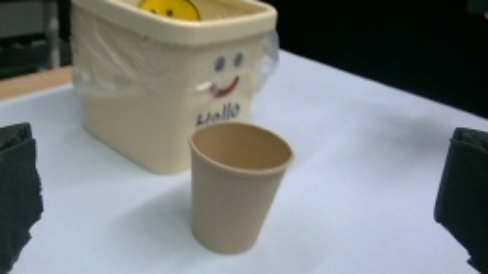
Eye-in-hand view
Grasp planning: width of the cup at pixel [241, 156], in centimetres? Approximately 6.1 cm
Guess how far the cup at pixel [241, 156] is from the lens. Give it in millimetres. Approximately 332 mm
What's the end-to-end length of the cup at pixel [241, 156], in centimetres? Approximately 9.9 cm
